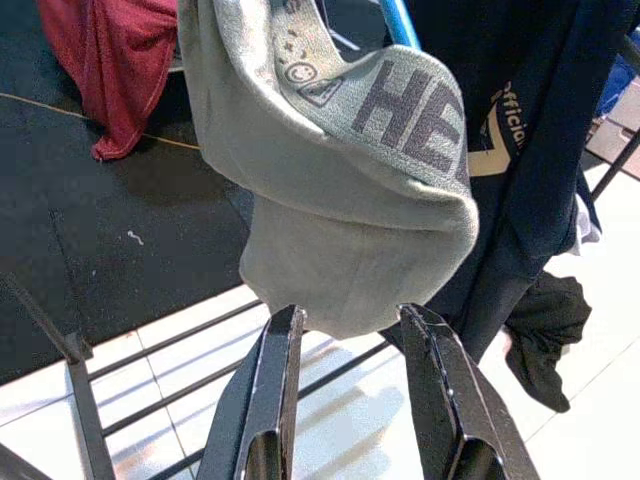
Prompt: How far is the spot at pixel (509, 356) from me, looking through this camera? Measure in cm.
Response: 98.4 cm

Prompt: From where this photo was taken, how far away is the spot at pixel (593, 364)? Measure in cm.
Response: 99.8 cm

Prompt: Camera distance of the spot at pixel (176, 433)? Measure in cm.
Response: 77.8 cm

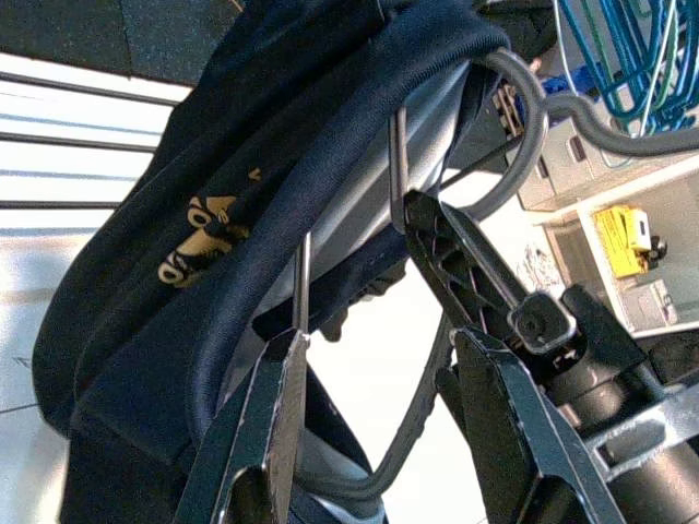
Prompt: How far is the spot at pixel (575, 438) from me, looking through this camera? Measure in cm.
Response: 7.3 cm

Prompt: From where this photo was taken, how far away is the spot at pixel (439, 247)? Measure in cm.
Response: 14.5 cm

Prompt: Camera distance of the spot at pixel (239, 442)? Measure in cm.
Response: 7.2 cm

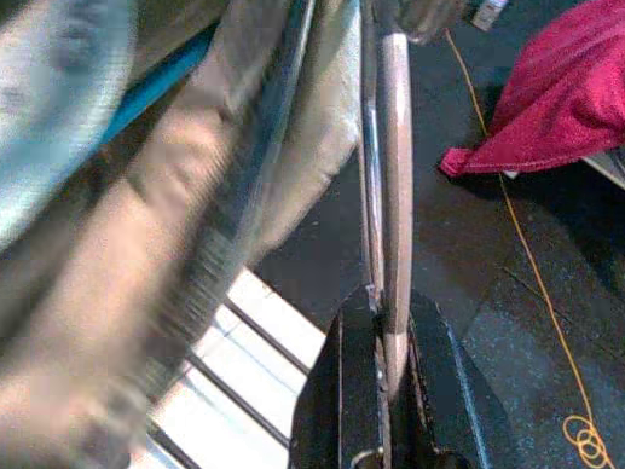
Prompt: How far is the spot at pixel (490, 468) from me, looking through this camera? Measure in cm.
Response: 6.1 cm

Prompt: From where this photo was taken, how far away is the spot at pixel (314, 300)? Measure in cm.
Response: 100.9 cm

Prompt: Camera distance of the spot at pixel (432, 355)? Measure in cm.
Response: 7.5 cm

